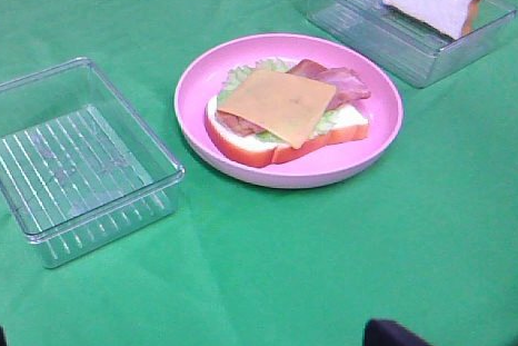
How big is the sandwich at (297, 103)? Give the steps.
Real span ≈ 15.9 cm
Edges: (205, 129), (366, 85)
Span in pixels = √((366 - 205)² + (129 - 85)²) = 167 px
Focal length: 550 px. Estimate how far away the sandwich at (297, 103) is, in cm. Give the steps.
Depth = focal length · real span / span in pixels = 550 · 15.9 / 167 = 52.4 cm
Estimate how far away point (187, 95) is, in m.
0.54
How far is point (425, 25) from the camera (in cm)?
64.1
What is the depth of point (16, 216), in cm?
40.5
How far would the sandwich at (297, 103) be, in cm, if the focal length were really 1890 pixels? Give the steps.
Depth = focal length · real span / span in pixels = 1890 · 15.9 / 167 = 179.9 cm
